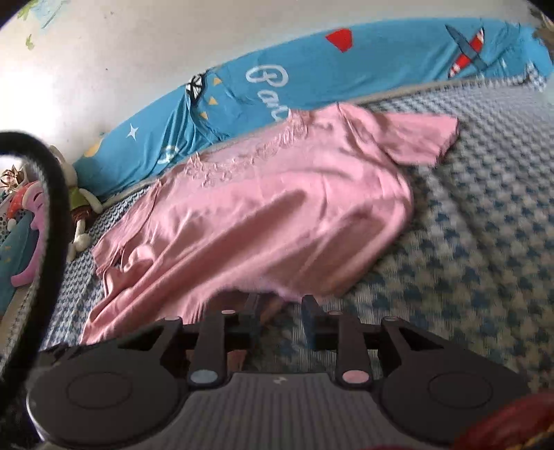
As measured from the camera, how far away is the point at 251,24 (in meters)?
0.446

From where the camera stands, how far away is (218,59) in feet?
1.658

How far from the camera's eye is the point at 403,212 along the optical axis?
0.244 meters

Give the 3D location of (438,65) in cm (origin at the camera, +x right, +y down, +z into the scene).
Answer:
(34.1, -37.4, 38.6)

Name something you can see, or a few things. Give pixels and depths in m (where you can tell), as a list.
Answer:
- black cable [52,208]
- shirt [277,208]: 0.308 m

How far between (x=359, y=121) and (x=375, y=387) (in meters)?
0.410

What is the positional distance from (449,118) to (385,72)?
0.666 feet

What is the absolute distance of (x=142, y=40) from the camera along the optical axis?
0.443 metres

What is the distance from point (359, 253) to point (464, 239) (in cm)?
10.5

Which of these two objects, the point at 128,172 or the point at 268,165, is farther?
the point at 128,172

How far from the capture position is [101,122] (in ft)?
1.942

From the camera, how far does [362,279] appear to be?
220 millimetres

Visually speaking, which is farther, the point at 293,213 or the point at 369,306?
the point at 293,213

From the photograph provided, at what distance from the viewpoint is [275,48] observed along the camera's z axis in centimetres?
43.7

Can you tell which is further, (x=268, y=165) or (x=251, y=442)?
(x=268, y=165)

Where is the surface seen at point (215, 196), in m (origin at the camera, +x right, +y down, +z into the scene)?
(-0.102, -0.068, 0.403)

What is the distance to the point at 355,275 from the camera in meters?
0.221

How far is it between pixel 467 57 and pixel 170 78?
72.1 centimetres
